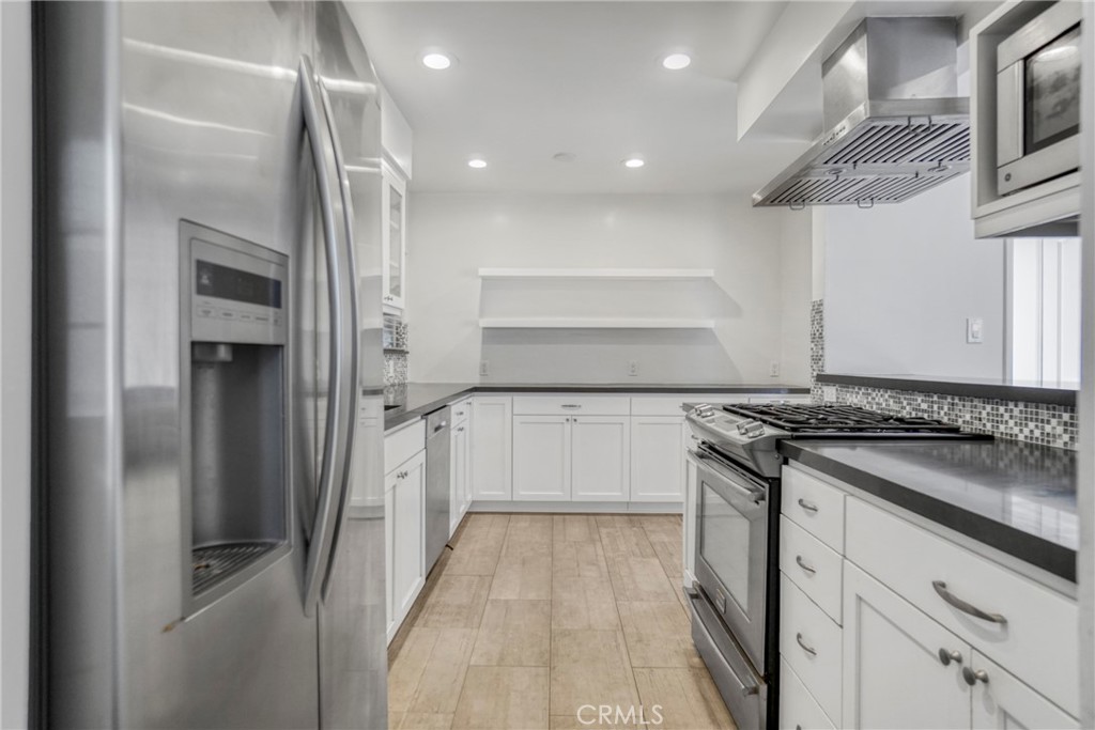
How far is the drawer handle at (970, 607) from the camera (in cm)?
86.7
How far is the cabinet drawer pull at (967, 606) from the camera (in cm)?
86.7
